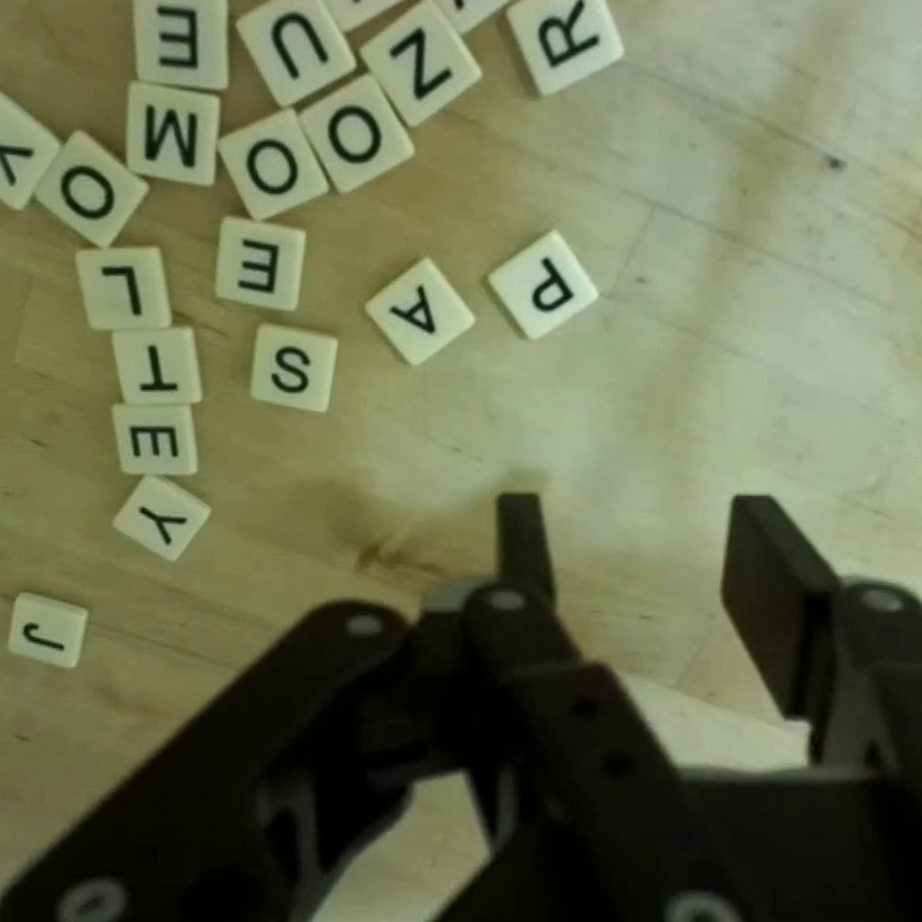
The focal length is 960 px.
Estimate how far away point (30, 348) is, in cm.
23.0
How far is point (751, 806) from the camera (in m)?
0.091
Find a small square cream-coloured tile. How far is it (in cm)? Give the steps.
Position in the image: (540, 284)
Edges: (508, 310), (578, 262)
Size in the image = √((578 − 508)² + (310 − 262)²) = 85 px
True size ≈ 1.9 cm
Depth = focal length × true size / size in the image = 960 × 1.9 / 85 = 21.5 cm
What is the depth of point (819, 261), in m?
0.215
